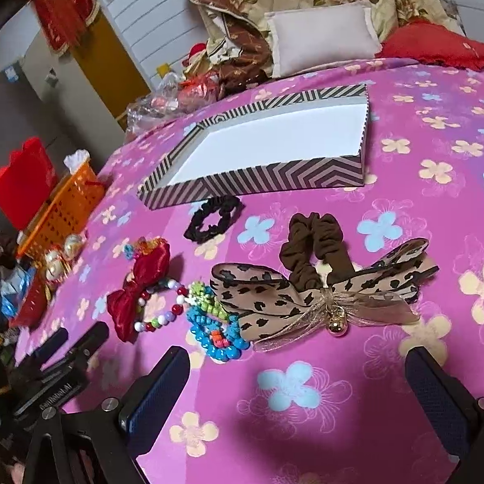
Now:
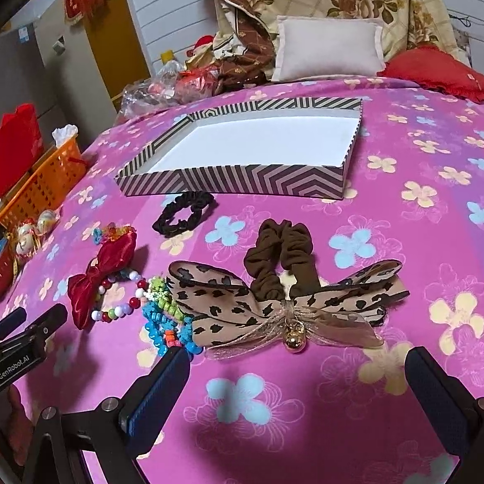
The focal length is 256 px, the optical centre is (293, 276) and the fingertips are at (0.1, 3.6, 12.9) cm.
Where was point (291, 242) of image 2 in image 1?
[322, 232]
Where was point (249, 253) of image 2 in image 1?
[283, 248]
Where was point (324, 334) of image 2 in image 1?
[363, 316]
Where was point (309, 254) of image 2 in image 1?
[340, 242]
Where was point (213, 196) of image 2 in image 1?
[239, 198]
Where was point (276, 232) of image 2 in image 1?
[306, 224]
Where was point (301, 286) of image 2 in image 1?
[337, 273]
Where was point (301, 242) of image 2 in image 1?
[331, 231]
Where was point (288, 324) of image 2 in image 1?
[329, 310]
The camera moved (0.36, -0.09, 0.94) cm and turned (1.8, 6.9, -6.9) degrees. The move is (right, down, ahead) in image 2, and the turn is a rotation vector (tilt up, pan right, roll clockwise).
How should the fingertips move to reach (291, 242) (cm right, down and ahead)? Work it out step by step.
In image 1: (322, 232)
Lens distortion: small
Without the rotation = (322, 232) rotated by (-1.8, -6.9, 6.9) degrees = (296, 242)
Disparity in x = 296 - 291 = 5 px, too small to triangulate
Depth by eye ≈ 18.5 cm
Right of the camera = (x - centre x) · depth / focal length = (291 - 293) · 18.5 / 256 = -0.1 cm
Down from the camera = (y - centre y) · depth / focal length = (242 - 276) · 18.5 / 256 = -2.5 cm
Offset = (right, down, depth) - fingertips = (-0.1, -2.5, 18.5) - (0.1, 3.6, 12.9) = (-0.2, -6.1, 5.6) cm
Between the fingers? no
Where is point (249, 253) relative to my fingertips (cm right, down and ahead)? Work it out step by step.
In image 1: (283, 248)
Lens distortion: small
Without the rotation = (283, 248) rotated by (-1.8, -6.9, 6.9) degrees = (255, 253)
Disparity in x = 255 - 249 = 6 px, too small to triangulate
Depth by eye ≈ 18.3 cm
Right of the camera = (x - centre x) · depth / focal length = (249 - 293) · 18.3 / 256 = -3.1 cm
Down from the camera = (y - centre y) · depth / focal length = (253 - 276) · 18.3 / 256 = -1.6 cm
Offset = (right, down, depth) - fingertips = (-3.1, -1.6, 18.3) - (0.1, 3.6, 12.9) = (-3.2, -5.2, 5.4) cm
Between the fingers? no
